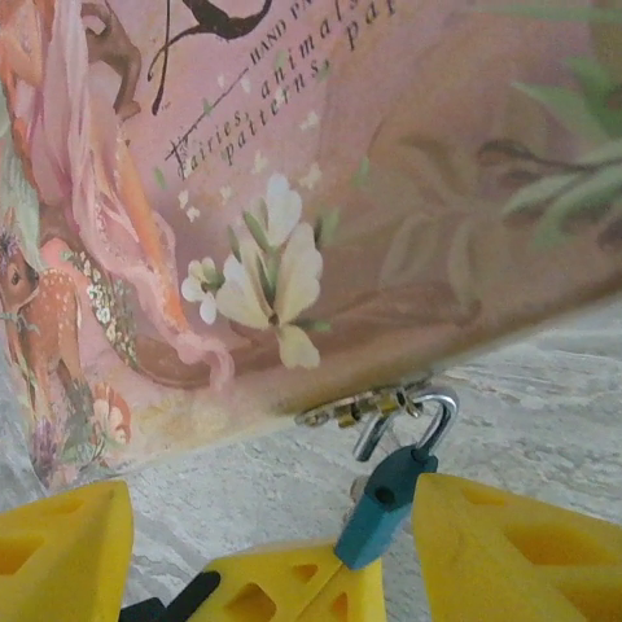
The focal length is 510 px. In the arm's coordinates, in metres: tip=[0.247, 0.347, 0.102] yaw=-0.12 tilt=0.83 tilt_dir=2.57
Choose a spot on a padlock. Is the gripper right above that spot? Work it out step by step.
Padlock: at (385, 502)
Going straight down, the gripper lands at: (384, 445)
Offset right in the picture ≈ 0.004 m
Offset up in the picture ≈ -0.011 m
Picture right, in the arm's axes = (cos(yaw), sin(yaw)) = (cos(-0.12), sin(-0.12)) = (0.993, -0.120)
Picture up, in the arm's axes = (-sin(yaw), cos(yaw)) = (0.120, 0.993)
Move = offset right · picture right + offset up · picture up = 0.004 · (0.993, -0.120) + (-0.011) · (0.120, 0.993) = (0.003, -0.011) m
Target = tip + move = (0.247, 0.347) + (0.003, -0.011) = (0.250, 0.336) m
Distance to move = √(0.003² + (-0.011)²) = 0.011 m
Lined up (within 0.02 m)? 0.011 < 0.02, so yes
